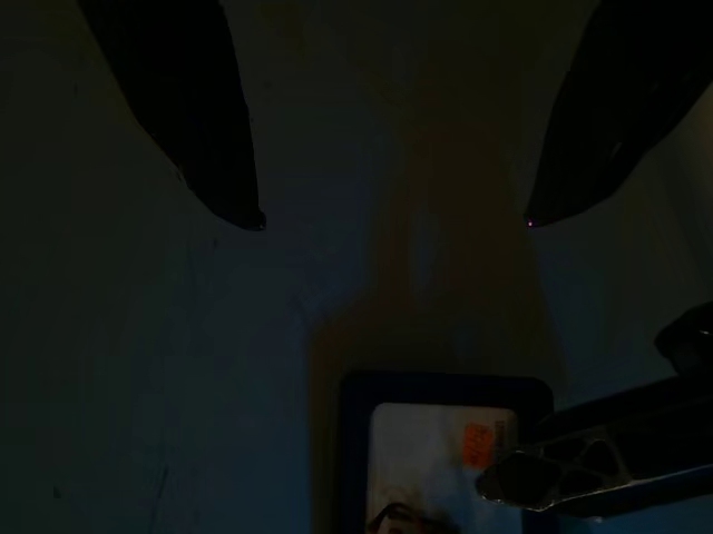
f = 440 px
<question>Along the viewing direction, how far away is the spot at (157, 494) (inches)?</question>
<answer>Roughly 5.1 inches.</answer>
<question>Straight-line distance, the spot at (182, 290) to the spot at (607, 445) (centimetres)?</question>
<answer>13.5 centimetres</answer>
